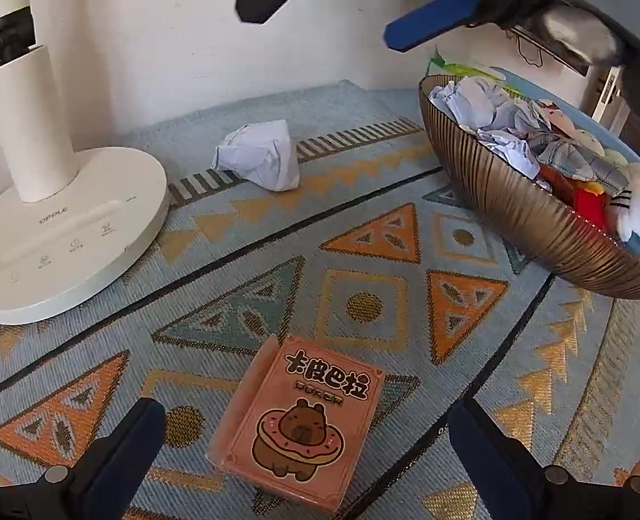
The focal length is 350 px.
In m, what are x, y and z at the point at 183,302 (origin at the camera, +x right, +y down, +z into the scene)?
(-0.064, 0.019, 0.153)

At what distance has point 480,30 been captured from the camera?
0.483m

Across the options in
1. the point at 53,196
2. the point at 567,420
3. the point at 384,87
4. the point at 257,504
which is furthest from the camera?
the point at 384,87

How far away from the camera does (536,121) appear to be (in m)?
0.207

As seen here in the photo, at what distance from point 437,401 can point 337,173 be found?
0.173 meters

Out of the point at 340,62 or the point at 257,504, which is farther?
the point at 340,62

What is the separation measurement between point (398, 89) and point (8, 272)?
1.669ft

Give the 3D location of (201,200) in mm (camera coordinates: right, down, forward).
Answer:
(-75, -39, 209)

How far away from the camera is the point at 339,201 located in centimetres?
22.5

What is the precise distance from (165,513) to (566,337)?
0.744ft

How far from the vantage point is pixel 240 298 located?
0.160 meters

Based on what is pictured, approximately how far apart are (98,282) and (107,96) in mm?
191

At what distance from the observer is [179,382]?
0.411 feet

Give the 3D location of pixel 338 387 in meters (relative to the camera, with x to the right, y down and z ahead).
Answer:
(0.007, 0.044, 0.114)

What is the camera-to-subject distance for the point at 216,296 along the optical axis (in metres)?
0.158

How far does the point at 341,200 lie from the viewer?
0.226 m

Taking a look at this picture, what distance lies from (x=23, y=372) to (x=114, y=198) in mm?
112

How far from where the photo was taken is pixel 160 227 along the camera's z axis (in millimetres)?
178

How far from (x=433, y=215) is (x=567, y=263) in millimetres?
98

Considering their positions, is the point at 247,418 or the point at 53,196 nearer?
the point at 247,418

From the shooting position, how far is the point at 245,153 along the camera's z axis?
212 mm

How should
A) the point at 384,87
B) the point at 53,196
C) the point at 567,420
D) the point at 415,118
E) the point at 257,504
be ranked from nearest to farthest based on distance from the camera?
the point at 257,504
the point at 567,420
the point at 53,196
the point at 415,118
the point at 384,87

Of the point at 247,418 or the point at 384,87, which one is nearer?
the point at 247,418
